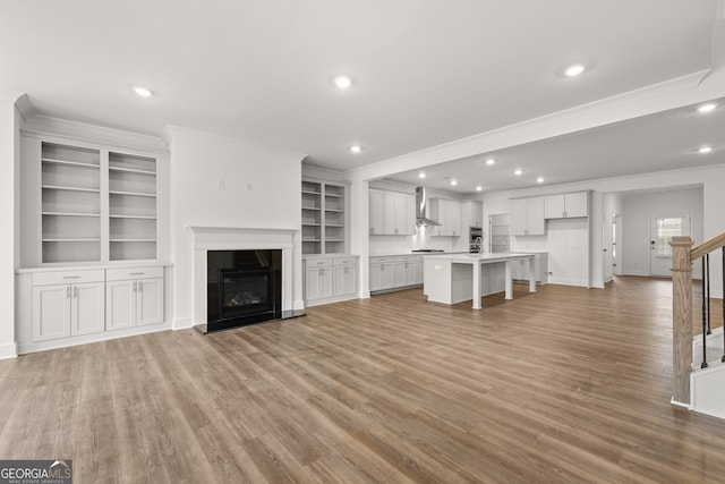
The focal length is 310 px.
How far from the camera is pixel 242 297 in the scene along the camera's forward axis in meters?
4.89

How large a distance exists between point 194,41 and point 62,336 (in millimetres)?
3723

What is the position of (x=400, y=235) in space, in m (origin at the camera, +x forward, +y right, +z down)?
(8.33, 1.02, -0.18)

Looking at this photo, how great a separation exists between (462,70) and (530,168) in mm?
4695

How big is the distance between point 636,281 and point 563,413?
9408 mm

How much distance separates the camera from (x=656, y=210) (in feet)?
32.3

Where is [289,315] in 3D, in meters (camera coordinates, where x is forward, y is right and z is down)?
(5.02, -1.19, 1.20)

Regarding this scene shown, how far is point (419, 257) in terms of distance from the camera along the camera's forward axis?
8195mm

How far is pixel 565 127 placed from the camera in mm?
3748

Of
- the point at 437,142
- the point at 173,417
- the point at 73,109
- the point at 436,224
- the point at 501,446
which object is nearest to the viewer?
the point at 501,446

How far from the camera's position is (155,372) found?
2.93 meters

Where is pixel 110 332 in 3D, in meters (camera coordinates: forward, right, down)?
(3.98, -3.25, 1.17)

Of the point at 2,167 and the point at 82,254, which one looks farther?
the point at 82,254

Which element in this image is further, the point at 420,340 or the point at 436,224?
the point at 436,224

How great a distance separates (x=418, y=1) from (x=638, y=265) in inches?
488

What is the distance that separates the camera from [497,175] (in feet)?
24.2

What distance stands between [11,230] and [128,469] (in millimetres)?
3338

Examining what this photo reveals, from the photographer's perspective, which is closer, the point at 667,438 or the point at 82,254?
the point at 667,438

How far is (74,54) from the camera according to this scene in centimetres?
262

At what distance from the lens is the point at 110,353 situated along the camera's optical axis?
348 cm

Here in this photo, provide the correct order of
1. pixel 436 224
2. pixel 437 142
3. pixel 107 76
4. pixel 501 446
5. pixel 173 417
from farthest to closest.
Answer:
pixel 436 224
pixel 437 142
pixel 107 76
pixel 173 417
pixel 501 446

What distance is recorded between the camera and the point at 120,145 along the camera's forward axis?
14.4ft

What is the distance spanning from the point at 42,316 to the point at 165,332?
1263 mm
